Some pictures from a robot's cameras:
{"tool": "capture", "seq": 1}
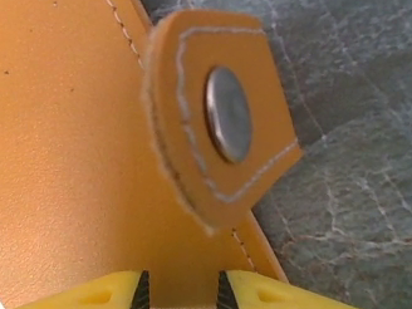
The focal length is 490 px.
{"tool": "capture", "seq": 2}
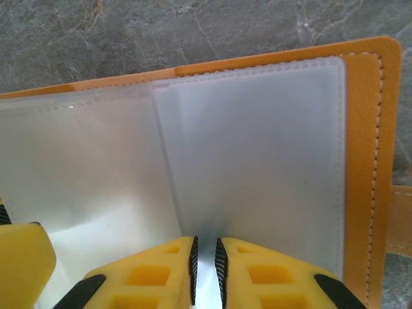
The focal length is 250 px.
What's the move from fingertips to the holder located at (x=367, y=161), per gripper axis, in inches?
1.7 inches to the right; 1.6 inches up; 0.3 inches back
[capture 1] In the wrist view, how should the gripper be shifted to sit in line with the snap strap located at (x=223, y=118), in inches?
0.2 inches to the right; 1.7 inches up
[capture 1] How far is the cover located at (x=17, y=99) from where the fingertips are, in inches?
1.9 inches
